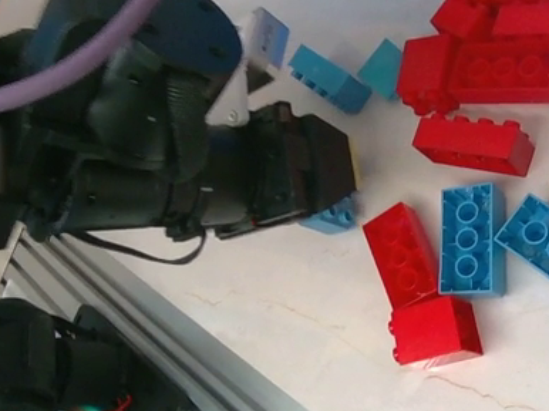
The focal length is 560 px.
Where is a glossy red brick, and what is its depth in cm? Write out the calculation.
Location: (457, 141)
Opposite edges: (415, 134), (533, 151)
Size in pixels = √((533 - 415)² + (151 - 134)²) = 119 px
Physical size ≈ 7.0 cm
Distance = focal length · physical size / size in pixels = 560 · 7.0 / 119 = 32.9 cm
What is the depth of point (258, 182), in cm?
31.2
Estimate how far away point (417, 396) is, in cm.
33.8
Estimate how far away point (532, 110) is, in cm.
33.6
